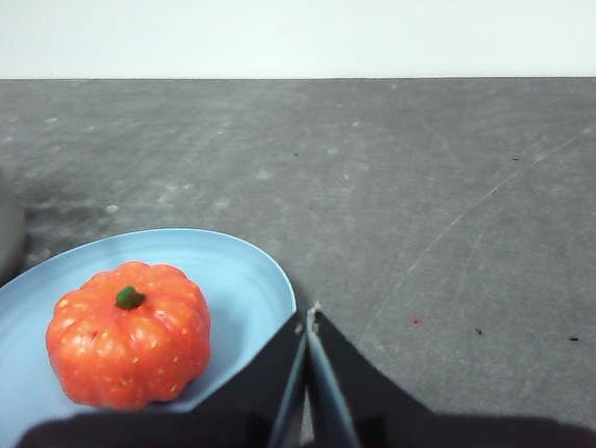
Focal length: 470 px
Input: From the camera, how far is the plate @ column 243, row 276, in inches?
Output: 12.8 inches
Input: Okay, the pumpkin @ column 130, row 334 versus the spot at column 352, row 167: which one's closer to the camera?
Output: The pumpkin @ column 130, row 334
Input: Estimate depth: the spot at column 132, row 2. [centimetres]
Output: 75.1 centimetres
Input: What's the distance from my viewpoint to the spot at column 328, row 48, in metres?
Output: 0.726 metres
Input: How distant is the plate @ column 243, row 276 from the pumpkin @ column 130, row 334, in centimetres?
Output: 11.3 centimetres
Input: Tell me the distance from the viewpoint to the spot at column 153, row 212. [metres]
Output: 0.426 metres
